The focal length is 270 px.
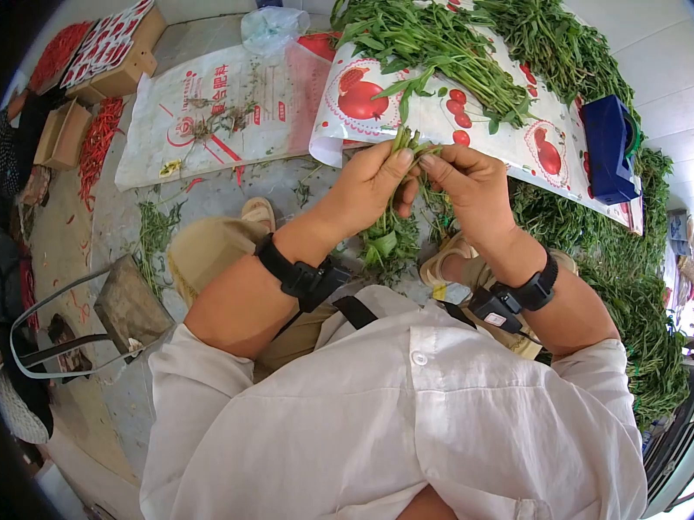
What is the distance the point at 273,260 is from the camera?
0.799ft

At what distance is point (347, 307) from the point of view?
39.8 cm

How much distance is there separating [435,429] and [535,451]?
77 millimetres

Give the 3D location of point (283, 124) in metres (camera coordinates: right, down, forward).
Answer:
(-0.210, -0.427, 0.748)

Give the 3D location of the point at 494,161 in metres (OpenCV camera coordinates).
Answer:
(0.131, -0.089, 0.200)

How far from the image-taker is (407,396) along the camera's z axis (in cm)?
17.8

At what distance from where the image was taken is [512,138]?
0.295 metres

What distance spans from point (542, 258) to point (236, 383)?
317 millimetres

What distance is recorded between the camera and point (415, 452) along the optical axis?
0.139m

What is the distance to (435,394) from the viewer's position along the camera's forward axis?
0.554 feet

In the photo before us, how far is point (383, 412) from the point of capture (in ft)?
0.530

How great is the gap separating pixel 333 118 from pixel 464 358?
0.284 metres

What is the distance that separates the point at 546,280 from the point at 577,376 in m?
0.114

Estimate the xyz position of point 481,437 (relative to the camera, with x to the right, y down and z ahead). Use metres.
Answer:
(0.089, 0.124, 0.135)

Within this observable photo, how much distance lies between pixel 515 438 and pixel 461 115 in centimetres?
35.5

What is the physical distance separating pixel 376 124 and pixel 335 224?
0.455 ft

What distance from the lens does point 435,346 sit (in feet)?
0.701

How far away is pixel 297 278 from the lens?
253 millimetres
